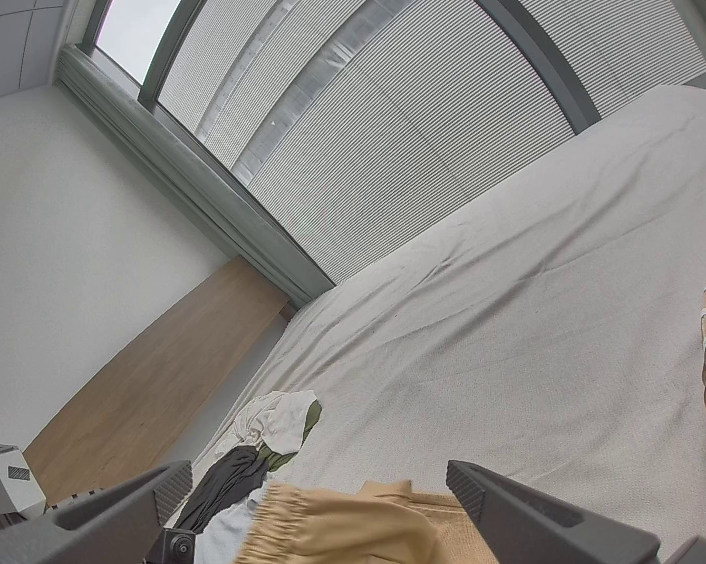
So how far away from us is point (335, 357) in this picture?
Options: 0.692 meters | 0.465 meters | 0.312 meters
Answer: 0.692 meters
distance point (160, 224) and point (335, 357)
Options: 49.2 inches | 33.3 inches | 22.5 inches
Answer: 49.2 inches
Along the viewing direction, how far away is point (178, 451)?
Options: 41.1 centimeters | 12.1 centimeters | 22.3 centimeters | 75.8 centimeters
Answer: 75.8 centimeters
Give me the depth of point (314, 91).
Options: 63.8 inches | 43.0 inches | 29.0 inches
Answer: 43.0 inches
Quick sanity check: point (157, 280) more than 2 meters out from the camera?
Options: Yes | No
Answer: No
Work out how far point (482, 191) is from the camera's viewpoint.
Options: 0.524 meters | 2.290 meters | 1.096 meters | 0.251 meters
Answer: 1.096 meters
